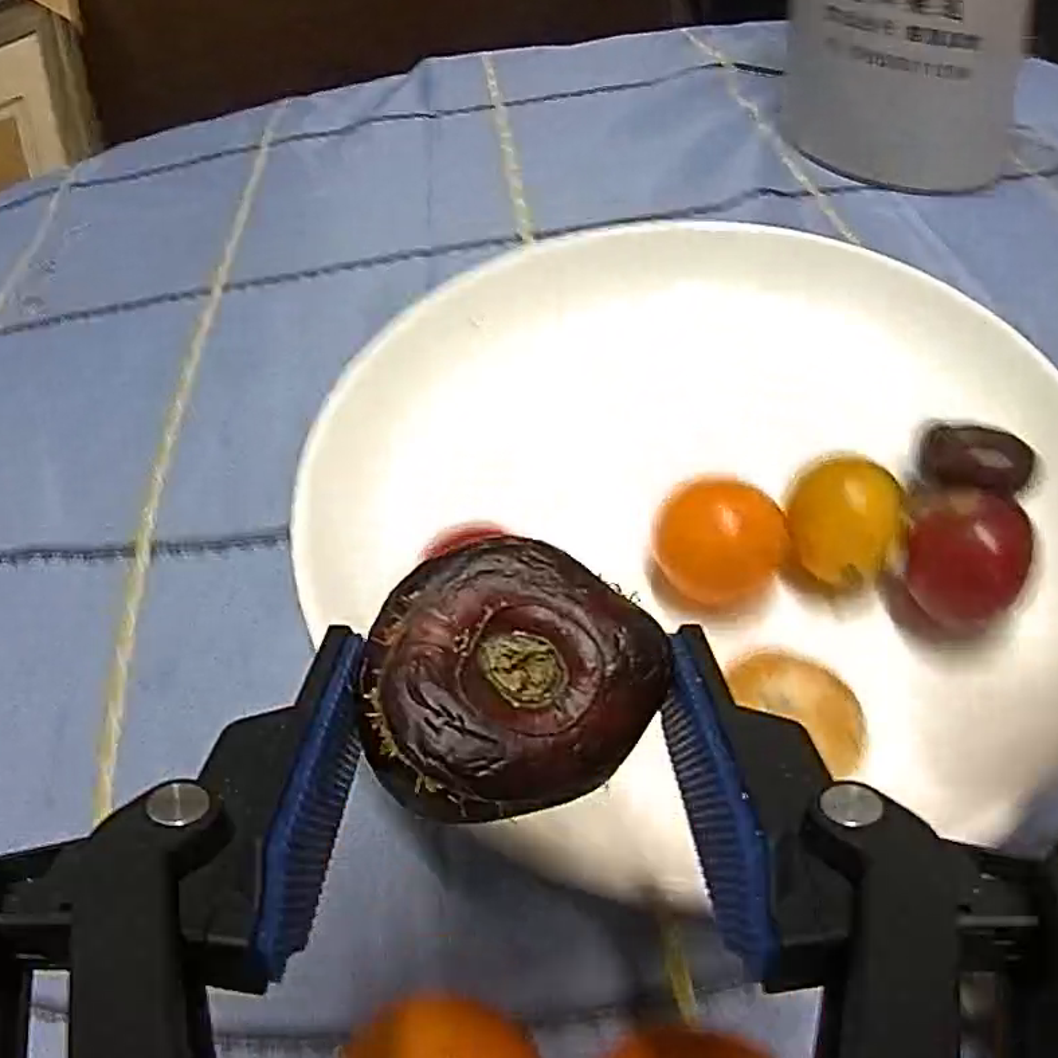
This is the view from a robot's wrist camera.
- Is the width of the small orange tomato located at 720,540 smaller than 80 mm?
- yes
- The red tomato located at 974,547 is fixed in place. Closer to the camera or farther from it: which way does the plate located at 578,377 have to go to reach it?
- closer
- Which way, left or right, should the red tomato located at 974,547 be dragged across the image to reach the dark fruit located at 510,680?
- left
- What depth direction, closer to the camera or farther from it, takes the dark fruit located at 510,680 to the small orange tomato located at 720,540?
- farther
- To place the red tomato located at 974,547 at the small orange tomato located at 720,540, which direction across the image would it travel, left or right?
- left
